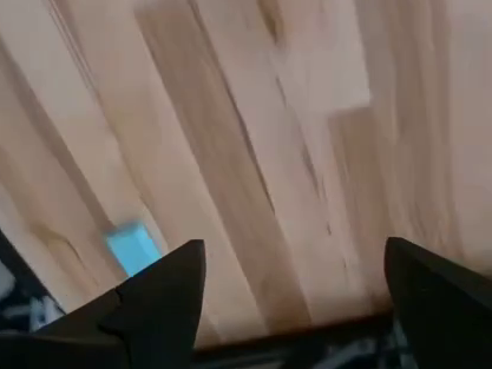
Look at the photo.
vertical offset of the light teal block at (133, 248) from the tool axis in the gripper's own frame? For the arm to point straight at the light teal block at (133, 248), its up/down shift in the end effector's frame is 10.2 centimetres down.
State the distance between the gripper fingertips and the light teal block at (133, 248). Around 24.2 centimetres to the light teal block at (133, 248).
